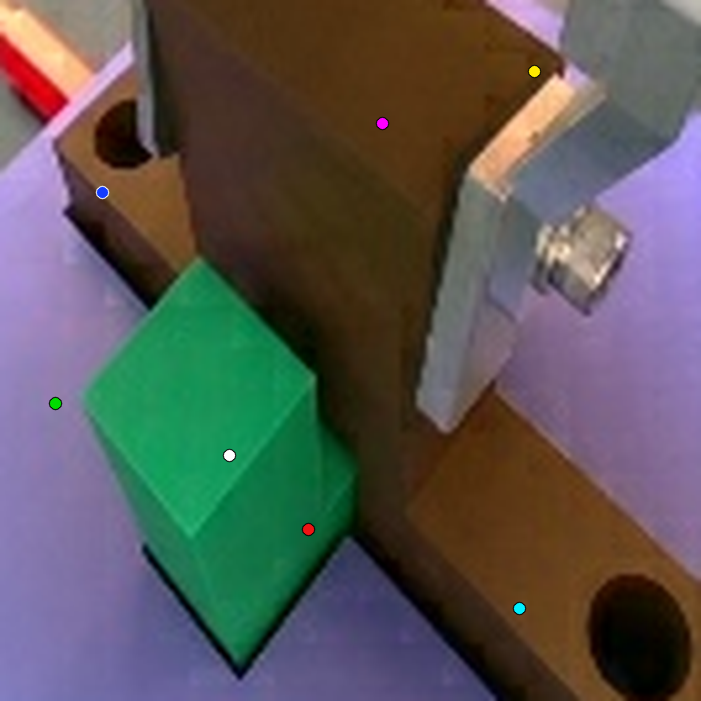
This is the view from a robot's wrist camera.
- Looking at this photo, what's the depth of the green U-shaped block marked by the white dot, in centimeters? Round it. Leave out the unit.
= 14
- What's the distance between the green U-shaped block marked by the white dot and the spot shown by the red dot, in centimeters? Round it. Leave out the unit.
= 4
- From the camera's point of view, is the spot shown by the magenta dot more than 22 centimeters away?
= No.
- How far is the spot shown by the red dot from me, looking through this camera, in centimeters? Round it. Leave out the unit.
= 17
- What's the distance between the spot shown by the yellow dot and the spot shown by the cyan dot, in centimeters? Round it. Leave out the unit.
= 8
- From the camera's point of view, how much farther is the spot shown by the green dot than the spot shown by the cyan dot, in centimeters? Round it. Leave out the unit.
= 3
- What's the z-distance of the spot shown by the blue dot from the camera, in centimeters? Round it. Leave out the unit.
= 22
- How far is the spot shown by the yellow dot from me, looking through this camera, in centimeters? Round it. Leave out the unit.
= 13
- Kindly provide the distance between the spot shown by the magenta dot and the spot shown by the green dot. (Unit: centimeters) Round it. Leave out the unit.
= 11
